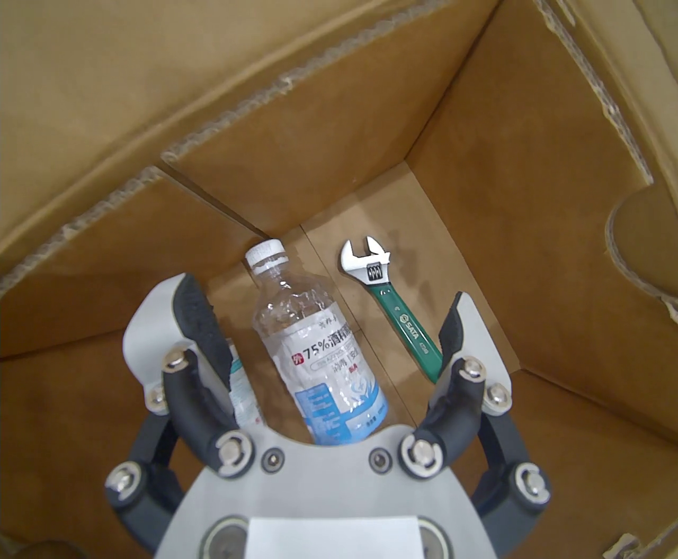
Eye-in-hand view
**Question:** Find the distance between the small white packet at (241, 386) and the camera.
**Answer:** 20.4 centimeters

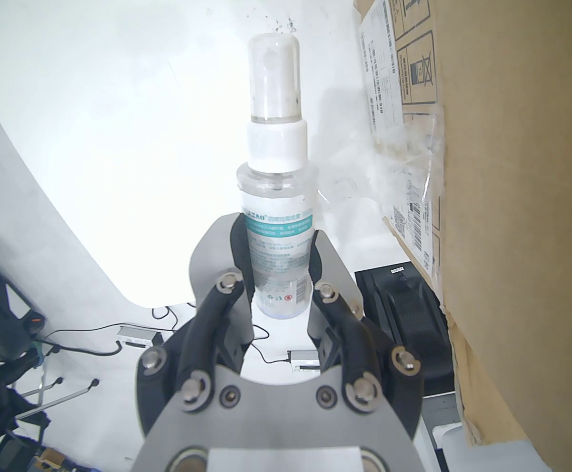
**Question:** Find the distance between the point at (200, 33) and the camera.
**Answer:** 22.1 centimeters

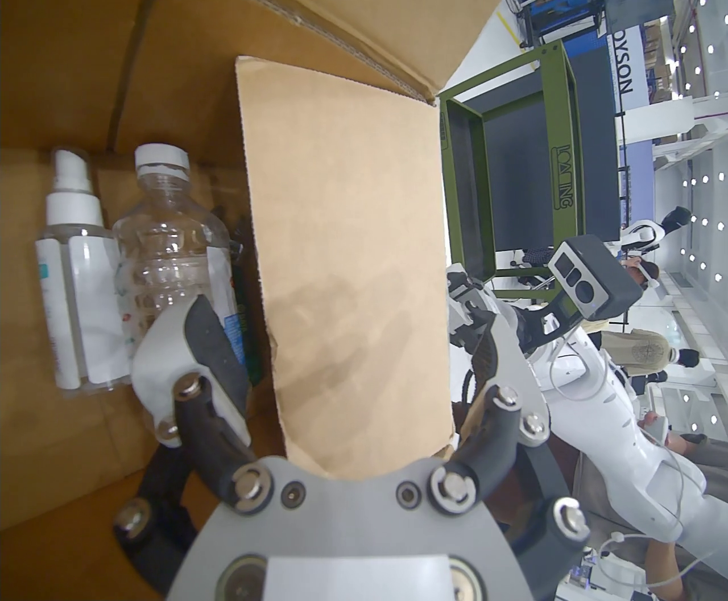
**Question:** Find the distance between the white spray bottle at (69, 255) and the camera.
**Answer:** 13.7 centimeters

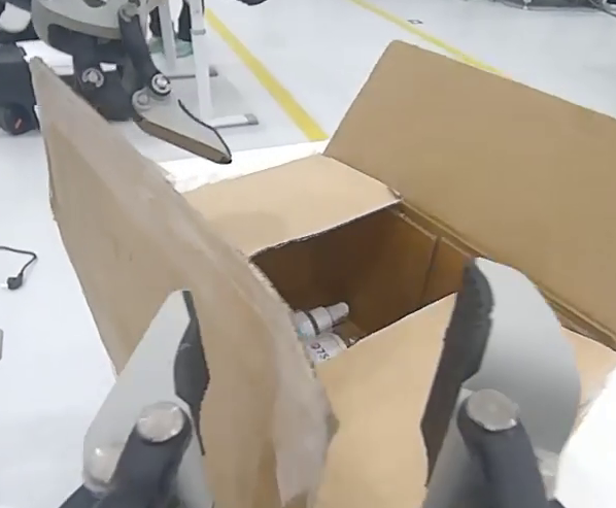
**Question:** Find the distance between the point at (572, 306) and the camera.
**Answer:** 30.5 centimeters

